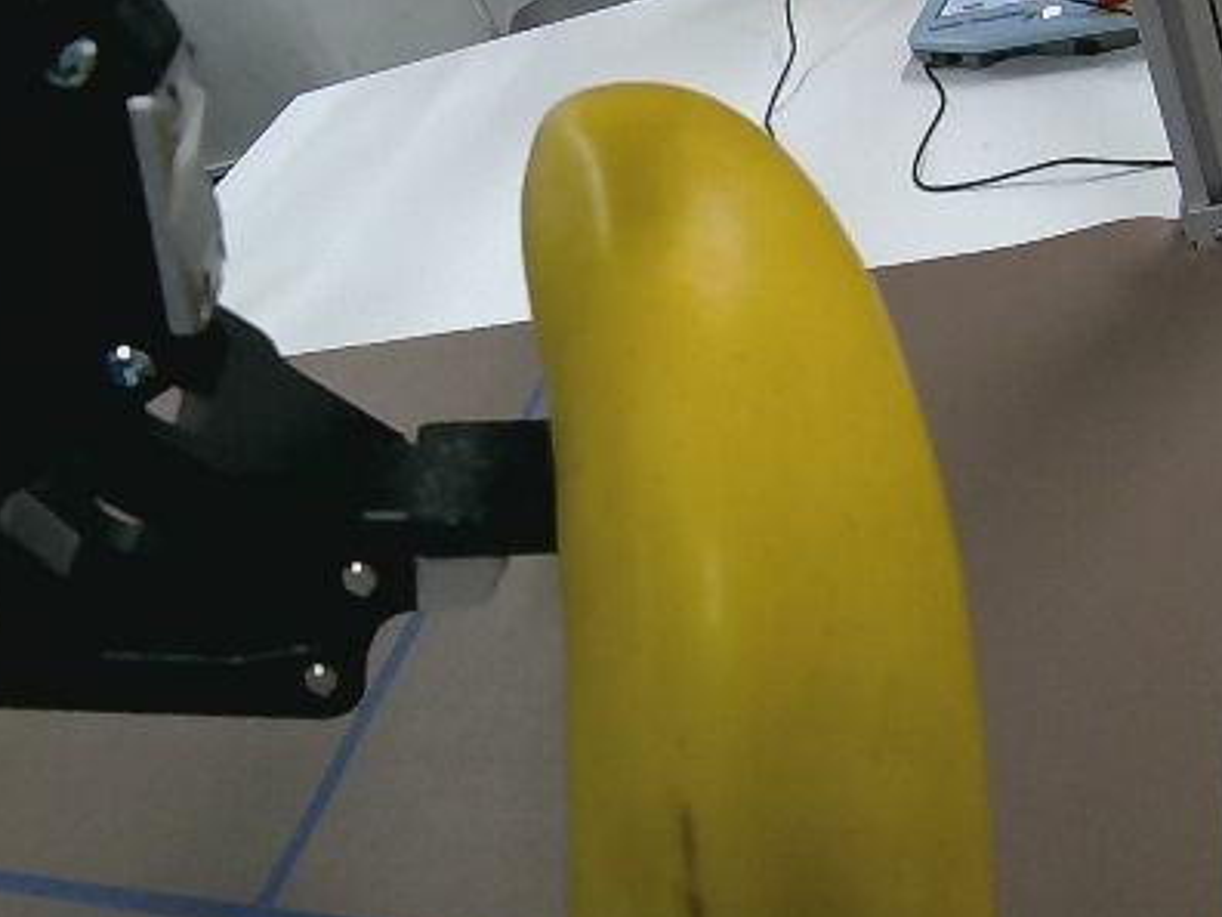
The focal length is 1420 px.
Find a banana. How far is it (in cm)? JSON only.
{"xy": [776, 742], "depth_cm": 13.2}
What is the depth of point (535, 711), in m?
0.638
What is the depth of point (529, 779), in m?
0.610
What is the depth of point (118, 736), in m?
0.762
